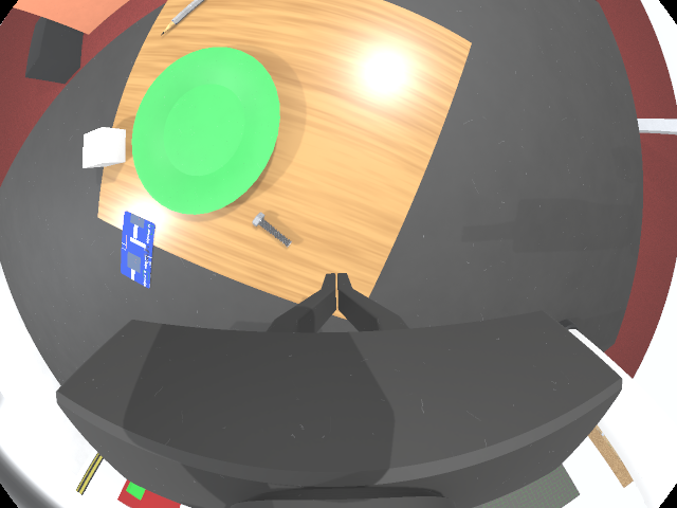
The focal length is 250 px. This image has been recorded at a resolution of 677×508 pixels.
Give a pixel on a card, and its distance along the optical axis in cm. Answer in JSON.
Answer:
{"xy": [136, 248], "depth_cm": 23.7}

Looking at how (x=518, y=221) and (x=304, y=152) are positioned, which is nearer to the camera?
(x=304, y=152)

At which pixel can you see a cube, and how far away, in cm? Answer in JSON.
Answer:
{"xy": [104, 147], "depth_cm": 16.8}

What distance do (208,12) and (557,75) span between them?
0.424m

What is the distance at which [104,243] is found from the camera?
9.24 inches

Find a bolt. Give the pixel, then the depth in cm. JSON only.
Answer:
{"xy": [270, 229], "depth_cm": 22.7}

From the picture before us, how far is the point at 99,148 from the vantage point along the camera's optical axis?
16.4 cm

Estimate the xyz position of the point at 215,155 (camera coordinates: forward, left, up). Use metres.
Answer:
(0.209, 0.117, 0.094)

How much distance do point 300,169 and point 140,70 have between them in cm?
24.1

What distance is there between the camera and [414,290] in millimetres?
260

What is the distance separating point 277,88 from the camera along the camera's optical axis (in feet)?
0.643

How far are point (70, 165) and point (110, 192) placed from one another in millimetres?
113

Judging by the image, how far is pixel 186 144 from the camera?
204 mm

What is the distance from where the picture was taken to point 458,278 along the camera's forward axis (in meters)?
0.257

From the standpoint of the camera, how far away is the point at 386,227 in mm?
238

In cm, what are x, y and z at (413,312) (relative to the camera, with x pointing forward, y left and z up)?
(26.8, -8.2, -6.5)

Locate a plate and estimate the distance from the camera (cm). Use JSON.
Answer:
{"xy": [205, 130], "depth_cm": 20.1}

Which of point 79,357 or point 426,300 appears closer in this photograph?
point 426,300

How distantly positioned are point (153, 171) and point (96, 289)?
0.226 m

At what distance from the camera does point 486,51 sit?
180 millimetres

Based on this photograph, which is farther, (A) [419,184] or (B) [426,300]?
(B) [426,300]
